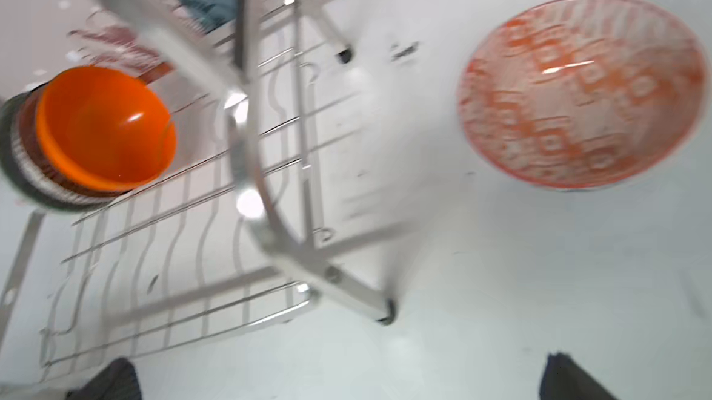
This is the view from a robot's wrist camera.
**Question:** Quick sanity check: is the red-orange patterned bowl at 586,79 closer than 20 centimetres to the end effector tips?
**Answer:** Nope.

**Question:** Quick sanity check: is the plain orange bowl at 106,132 closer than 20 centimetres to the end effector tips?
**Answer:** Nope.

